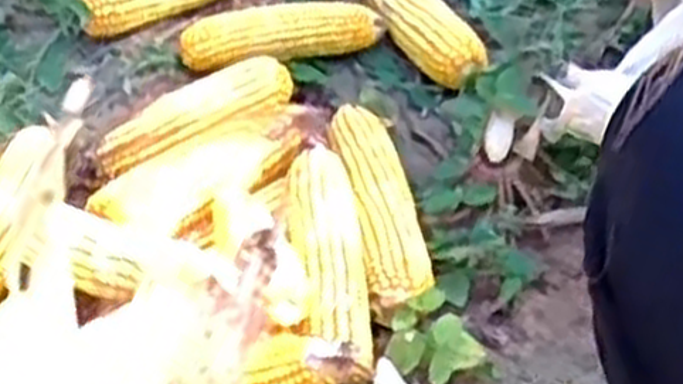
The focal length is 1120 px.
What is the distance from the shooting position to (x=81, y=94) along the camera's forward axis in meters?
1.013

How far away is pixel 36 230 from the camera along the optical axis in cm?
83.8

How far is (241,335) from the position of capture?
26.0cm

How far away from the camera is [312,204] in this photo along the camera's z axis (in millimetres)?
809

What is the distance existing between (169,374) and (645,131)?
9.26 inches

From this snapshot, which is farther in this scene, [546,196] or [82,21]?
[82,21]

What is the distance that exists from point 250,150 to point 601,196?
0.470 m

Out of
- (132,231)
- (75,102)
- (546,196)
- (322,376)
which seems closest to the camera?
(322,376)

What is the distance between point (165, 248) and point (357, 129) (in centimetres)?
20.3

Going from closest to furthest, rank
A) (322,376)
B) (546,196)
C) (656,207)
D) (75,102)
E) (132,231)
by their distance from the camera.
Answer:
(656,207)
(322,376)
(132,231)
(546,196)
(75,102)

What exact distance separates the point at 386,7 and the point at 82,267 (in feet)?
1.344

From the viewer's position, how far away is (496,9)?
1.101m

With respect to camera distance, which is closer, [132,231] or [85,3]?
[132,231]

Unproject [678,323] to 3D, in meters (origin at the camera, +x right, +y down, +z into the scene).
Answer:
(0.122, 0.048, 0.407)

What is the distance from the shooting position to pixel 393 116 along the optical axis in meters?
0.987

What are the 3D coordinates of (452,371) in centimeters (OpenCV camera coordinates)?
(7.5, 12.2, 75.6)

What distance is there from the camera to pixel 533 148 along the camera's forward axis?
93.5cm

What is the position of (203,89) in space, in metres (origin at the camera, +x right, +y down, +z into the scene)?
(-0.116, -0.085, 0.946)

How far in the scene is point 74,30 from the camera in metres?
1.075

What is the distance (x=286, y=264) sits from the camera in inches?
30.29

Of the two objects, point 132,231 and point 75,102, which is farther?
point 75,102

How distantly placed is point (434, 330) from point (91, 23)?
1.578ft

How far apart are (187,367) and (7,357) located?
1.812ft
